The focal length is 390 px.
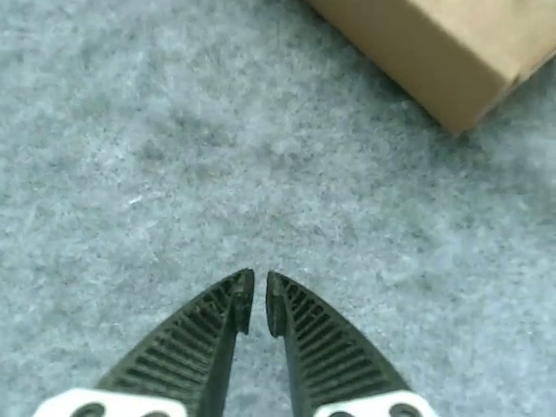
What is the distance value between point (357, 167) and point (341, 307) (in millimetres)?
50

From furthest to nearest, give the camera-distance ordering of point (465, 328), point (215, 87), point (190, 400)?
point (215, 87), point (465, 328), point (190, 400)

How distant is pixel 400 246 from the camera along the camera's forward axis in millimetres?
136

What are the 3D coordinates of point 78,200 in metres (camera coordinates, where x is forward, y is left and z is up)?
(0.148, 0.079, 0.003)

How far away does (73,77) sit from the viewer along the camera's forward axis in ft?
0.513

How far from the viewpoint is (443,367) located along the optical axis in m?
0.129

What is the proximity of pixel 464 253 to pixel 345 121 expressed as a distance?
6.3 cm

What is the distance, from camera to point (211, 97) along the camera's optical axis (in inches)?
5.91

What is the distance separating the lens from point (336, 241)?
5.44 inches

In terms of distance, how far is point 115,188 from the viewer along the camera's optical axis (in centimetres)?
14.8

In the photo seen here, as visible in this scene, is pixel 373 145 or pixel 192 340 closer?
pixel 192 340

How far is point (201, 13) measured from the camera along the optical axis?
0.156 m

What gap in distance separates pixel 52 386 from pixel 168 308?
1.91 inches

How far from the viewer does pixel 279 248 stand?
13.9cm

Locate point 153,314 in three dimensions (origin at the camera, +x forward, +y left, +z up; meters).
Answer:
(0.139, 0.048, -0.037)

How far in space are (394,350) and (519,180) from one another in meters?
0.073

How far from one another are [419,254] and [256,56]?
9.5 cm

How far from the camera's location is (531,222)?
5.30 inches

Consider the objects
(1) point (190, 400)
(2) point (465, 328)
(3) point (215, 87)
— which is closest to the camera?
(1) point (190, 400)

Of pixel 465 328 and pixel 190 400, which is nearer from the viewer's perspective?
pixel 190 400

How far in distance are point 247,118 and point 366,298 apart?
7.8 cm

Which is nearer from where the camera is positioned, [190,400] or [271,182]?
[190,400]

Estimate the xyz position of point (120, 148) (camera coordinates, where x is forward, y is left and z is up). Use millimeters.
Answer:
(150, 64, 23)
